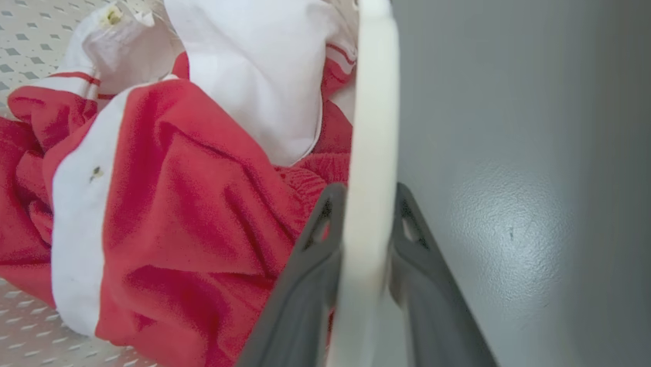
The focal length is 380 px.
The z-distance from the camera to the crumpled red-and-white garment at (182,196) is 137 mm.
The estimated depth of pixel (267,100) from the camera is 191 mm.
The 3D distance between pixel (11,284) and the crumpled red-and-white garment at (182,196) comes to 165 mm.
Of pixel (168,241) and pixel (87,347), the one sitting further away is pixel (87,347).
In camera coordinates, pixel (13,1) has a depth of 201 mm.
Along the camera's viewing axis, pixel (11,284) is 225 mm out.
In this image, the depth of pixel (141,299) is roughly 141 mm.
The camera is separated from pixel (272,214) by 145 mm.
